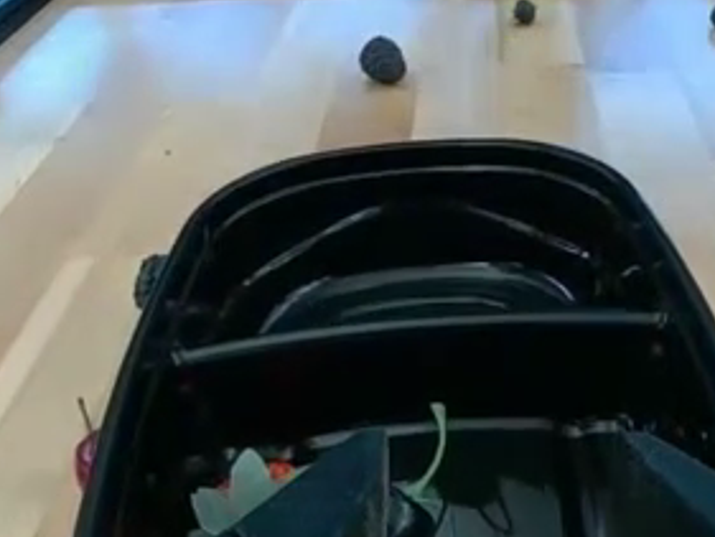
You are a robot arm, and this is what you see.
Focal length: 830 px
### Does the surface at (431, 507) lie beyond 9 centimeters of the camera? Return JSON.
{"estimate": true}

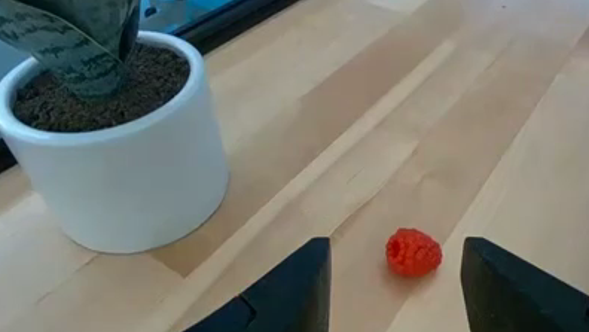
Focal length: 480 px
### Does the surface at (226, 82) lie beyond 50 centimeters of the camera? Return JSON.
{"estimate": false}

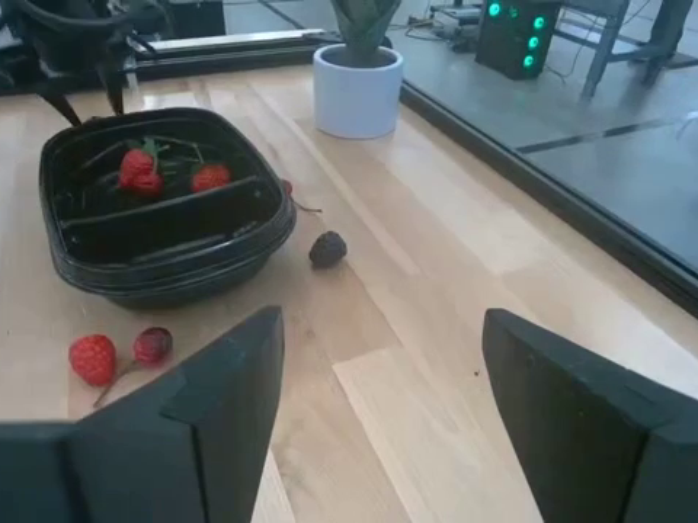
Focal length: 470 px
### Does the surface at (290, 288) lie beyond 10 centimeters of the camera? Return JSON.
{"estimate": true}

